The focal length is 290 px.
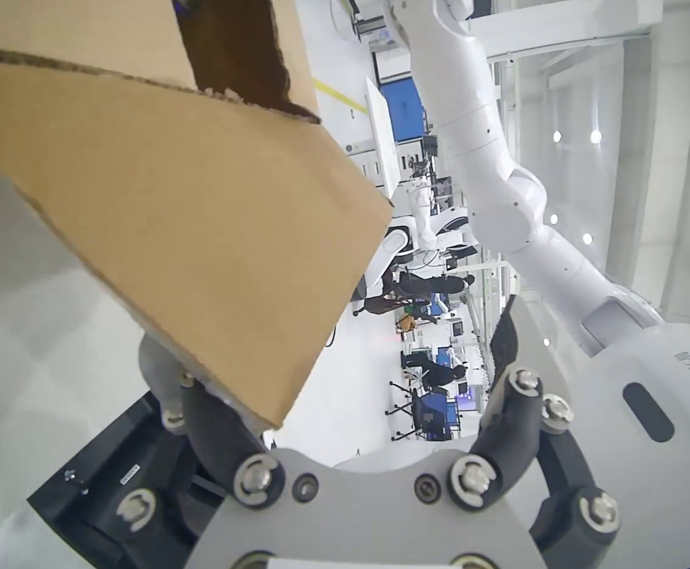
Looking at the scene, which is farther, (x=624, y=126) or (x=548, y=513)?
(x=624, y=126)

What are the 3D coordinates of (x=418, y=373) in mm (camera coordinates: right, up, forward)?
(1391, -1682, 5367)

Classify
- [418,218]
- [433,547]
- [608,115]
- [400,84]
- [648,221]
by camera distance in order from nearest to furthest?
[433,547], [418,218], [648,221], [608,115], [400,84]

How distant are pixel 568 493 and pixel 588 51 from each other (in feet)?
22.979

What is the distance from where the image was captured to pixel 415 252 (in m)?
2.074

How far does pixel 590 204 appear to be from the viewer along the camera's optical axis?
15.211 ft

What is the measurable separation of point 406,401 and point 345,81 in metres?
4.965

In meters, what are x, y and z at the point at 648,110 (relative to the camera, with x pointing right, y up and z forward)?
(4.029, 2.333, 3.256)

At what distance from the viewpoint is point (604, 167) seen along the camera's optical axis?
4.273 m

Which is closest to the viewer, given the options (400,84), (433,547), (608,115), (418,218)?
(433,547)

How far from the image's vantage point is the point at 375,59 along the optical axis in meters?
5.571

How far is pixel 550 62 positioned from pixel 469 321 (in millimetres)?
5358

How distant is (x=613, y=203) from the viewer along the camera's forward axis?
4.158 meters

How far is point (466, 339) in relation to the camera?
5.941 meters

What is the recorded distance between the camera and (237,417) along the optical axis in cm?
7.9

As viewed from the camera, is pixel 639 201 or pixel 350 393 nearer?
pixel 350 393

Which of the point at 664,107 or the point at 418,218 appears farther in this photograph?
the point at 664,107

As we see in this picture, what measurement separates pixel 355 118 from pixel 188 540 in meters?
4.401

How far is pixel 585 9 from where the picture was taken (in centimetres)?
355.2

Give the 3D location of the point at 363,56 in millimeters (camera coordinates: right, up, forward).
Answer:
(295, 3824, 4718)

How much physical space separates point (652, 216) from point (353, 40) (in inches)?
188.90

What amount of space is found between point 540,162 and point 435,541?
759.0 centimetres

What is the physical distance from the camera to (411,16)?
306 millimetres
